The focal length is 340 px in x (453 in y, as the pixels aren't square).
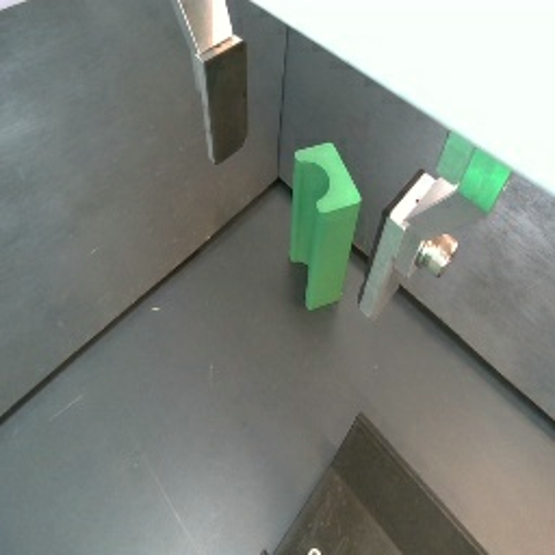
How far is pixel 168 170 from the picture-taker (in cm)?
34.1

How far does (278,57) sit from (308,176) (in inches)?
6.92

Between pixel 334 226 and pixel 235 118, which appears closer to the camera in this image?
pixel 235 118

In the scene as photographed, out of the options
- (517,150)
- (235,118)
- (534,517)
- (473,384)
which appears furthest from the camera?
(473,384)

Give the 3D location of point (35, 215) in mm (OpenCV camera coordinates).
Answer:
(-199, -41, 285)

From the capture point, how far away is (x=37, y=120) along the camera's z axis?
0.283 m

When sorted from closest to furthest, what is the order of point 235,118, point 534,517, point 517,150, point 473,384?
point 517,150
point 235,118
point 534,517
point 473,384

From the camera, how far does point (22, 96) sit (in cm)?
27.7

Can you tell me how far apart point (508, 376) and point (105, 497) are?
0.339 meters

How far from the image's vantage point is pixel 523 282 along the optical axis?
28.5 cm

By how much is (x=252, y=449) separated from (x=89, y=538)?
4.98 inches

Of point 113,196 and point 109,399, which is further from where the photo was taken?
point 113,196

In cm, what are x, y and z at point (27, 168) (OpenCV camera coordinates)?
(-20.4, -7.0, 28.0)

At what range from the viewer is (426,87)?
2.73 inches

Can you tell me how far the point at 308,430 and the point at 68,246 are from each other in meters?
0.241

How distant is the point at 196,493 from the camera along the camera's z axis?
259 millimetres

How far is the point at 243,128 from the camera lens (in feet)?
0.574

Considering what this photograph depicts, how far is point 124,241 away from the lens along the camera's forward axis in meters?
0.322

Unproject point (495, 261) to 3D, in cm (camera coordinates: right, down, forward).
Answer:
(19.7, -1.2, 29.6)

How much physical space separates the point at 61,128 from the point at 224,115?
20.9cm

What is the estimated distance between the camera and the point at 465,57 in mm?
63

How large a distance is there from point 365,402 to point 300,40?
31.4 cm

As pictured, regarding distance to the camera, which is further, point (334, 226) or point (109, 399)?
point (109, 399)
